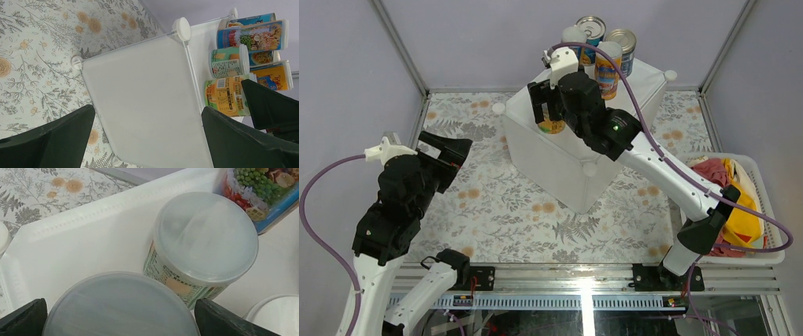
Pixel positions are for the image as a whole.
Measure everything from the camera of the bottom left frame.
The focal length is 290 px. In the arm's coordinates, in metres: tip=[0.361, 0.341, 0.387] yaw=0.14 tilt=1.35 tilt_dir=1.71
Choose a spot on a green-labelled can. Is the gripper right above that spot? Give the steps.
Green-labelled can: at (206, 239)
Where the gripper would land: (121, 303)
Gap right in the picture ≈ 0.053 m
Gap up in the picture ≈ 0.046 m
Picture right, in the arm's axes = (cos(yaw), sin(yaw)) = (cos(0.14), sin(0.14)) = (0.990, 0.140)
Picture up, in the arm's axes = (-sin(yaw), cos(yaw)) = (-0.140, 0.990)
Move = gap right × picture right + gap up × picture up = 0.053 × (0.990, 0.140) + 0.046 × (-0.140, 0.990) = (0.046, 0.053) m
Target = tip + move = (0.361, 0.341) + (0.046, 0.053) = (0.407, 0.394) m
Distance to move = √(0.046² + 0.053²) = 0.070 m
Lined up (within 0.02 m)? 0.070 ≥ 0.02, so no
